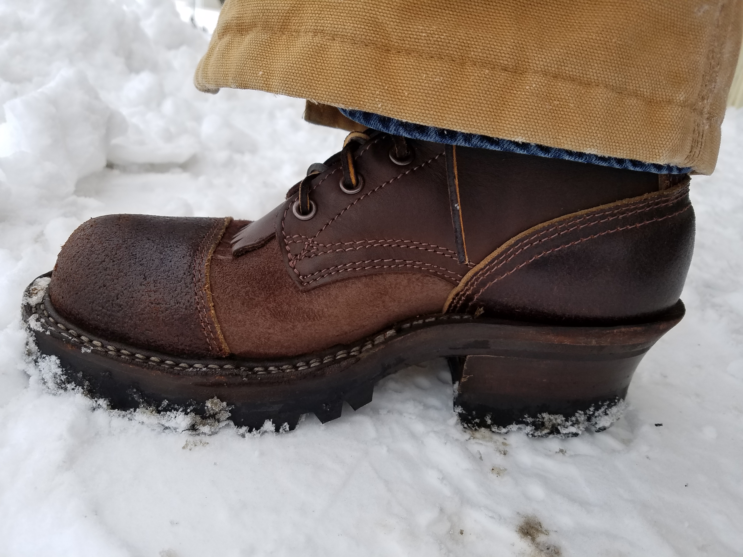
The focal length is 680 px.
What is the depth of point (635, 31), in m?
0.251
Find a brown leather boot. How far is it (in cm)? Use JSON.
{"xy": [383, 292], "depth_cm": 32.1}
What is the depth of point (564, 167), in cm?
29.4
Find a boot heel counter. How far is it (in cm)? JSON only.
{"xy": [589, 264], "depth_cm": 30.4}
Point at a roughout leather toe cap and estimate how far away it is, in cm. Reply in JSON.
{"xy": [141, 281], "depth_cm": 32.0}
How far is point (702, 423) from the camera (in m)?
0.363
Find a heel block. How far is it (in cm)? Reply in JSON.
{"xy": [555, 380], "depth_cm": 33.2}
